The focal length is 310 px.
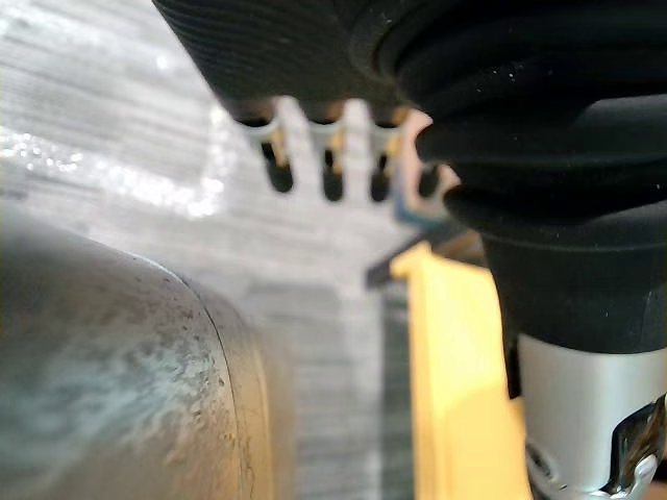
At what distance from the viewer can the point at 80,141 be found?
46.4cm

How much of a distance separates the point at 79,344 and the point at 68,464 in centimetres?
3.6

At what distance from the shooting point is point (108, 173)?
1.532 feet

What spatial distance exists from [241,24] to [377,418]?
55.8cm

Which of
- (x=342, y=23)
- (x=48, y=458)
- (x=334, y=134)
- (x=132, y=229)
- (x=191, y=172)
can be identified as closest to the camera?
(x=342, y=23)

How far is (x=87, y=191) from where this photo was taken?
1.467 feet

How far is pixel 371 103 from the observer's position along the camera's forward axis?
0.346 ft

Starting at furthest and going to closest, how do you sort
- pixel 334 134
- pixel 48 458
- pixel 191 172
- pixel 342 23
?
pixel 191 172
pixel 334 134
pixel 48 458
pixel 342 23

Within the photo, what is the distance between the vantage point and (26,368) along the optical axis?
0.090 meters

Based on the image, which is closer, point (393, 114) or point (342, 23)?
point (342, 23)

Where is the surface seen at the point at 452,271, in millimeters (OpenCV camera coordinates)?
(163, 15, 458)

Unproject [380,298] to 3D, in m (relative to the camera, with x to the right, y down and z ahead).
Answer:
(0.075, 0.072, 0.601)

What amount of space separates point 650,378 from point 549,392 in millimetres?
17

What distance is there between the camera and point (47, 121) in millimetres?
451

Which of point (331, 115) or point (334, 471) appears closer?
point (331, 115)

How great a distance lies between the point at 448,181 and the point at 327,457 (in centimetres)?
46.3

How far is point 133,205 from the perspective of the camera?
18.42 inches

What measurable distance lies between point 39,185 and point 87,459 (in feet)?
1.636

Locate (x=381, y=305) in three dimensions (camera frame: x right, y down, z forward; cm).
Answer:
(7.7, 8.5, 59.7)

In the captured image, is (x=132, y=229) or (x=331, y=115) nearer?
(x=331, y=115)

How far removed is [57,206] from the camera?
42.6cm

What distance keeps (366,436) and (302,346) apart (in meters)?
0.177

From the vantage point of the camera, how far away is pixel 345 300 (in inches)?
22.25
